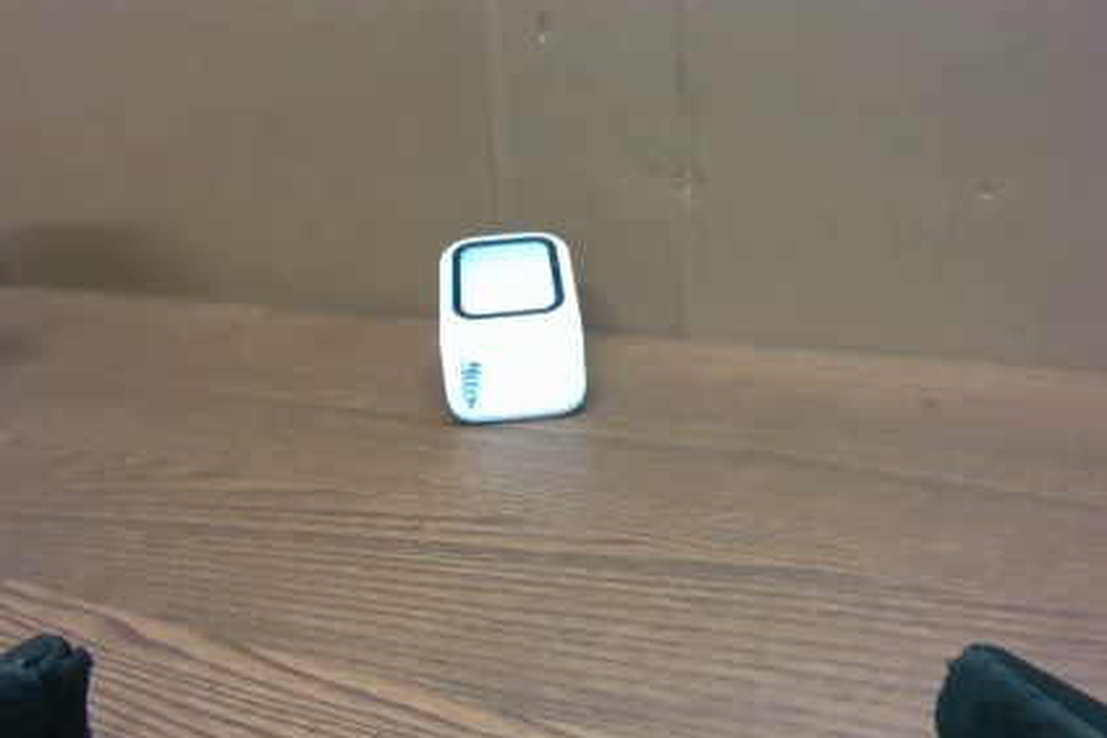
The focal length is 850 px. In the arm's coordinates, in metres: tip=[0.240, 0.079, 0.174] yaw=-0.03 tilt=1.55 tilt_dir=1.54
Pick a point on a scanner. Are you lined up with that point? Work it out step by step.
Scanner: pixel (511, 328)
Going straight down, the gripper lands: below the image
Offset right in the image ≈ -0.029 m
Offset up in the image ≈ 0.417 m
Image right, in the arm's axes = (cos(yaw), sin(yaw)) = (cos(-0.03), sin(-0.03)) = (1.000, -0.030)
Image up, in the arm's axes = (-sin(yaw), cos(yaw)) = (0.030, 1.000)
Move = offset right × image right + offset up × image up = -0.029 × (1.000, -0.030) + 0.417 × (0.030, 1.000) = (-0.016, 0.418) m
New position = tip + move = (0.240, 0.079) + (-0.016, 0.418) = (0.224, 0.497) m
Distance to move = √((-0.016)² + 0.418²) = 0.418 m
Lined up (within 0.02 m)? 0.418 ≥ 0.02, so no
